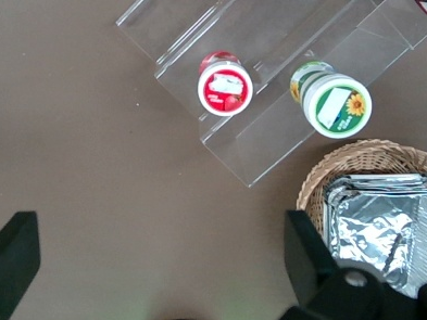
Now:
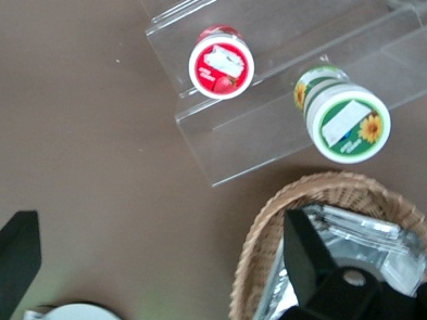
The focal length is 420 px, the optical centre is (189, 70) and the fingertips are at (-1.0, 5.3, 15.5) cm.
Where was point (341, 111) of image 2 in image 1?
[328, 98]
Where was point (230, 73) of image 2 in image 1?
[234, 92]
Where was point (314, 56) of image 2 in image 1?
[300, 54]
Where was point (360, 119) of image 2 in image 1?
[345, 100]
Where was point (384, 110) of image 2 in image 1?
[361, 87]
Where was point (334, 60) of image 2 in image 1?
[316, 53]
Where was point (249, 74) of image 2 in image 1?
[249, 88]
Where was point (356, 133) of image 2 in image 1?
[346, 112]
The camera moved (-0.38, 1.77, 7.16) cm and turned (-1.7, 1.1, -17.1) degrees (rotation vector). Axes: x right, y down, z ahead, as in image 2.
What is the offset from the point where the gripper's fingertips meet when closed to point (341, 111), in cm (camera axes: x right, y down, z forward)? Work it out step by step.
Match in image 1: (328, 98)
Lens distortion: small
Without the rotation = (328, 98) rotated by (1.7, -1.1, 17.1) degrees = (306, 124)
Parallax in x = 306 − 341 = -35 px
Pixels from centre = 306 − 189 = 117 px
Depth = (focal length × move right − pixels from centre × move ahead) / parallax = (420 × (-0.38) − 117 × 7.16) / (-35) = (-159.6 − 837.72) / (-35) = -997.32 / (-35) = 28.5 cm
Right of the camera = (x − centre x) × depth / focal length = (341 − 189) × 28.5 / 420 = 10.3 cm
Down from the camera = (y − centre y) × depth / focal length = (111 − 70) × 28.5 / 420 = 2.8 cm
From the fingertips = (right, down, depth) − fingertips = (10.3, 2.8, 28.5) − (-1.0, 5.3, 15.5) = (11.3, -2.5, 13.0) cm
Between the fingers? no
